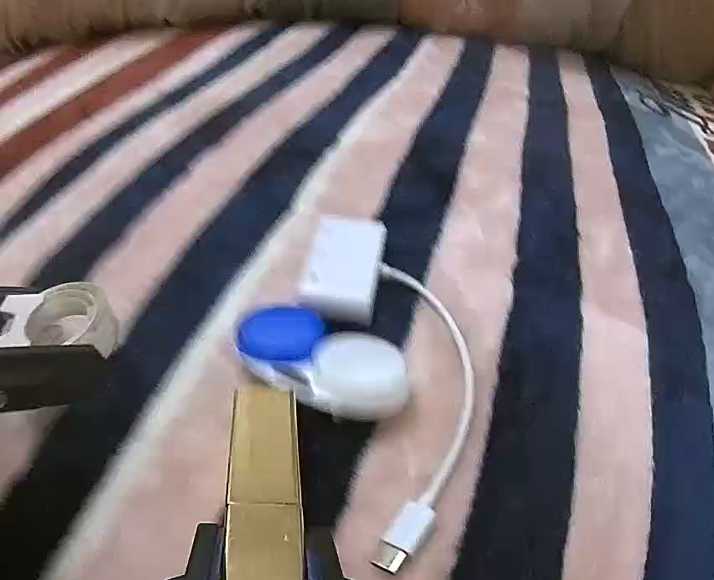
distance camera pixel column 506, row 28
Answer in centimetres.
49.5 cm
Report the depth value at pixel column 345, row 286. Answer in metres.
0.190 m
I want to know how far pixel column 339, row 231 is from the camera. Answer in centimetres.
21.4 cm
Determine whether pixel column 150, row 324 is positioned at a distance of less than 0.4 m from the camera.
yes
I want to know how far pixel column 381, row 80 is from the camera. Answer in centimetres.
38.7 cm
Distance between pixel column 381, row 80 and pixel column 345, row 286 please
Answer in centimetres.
25.9 cm
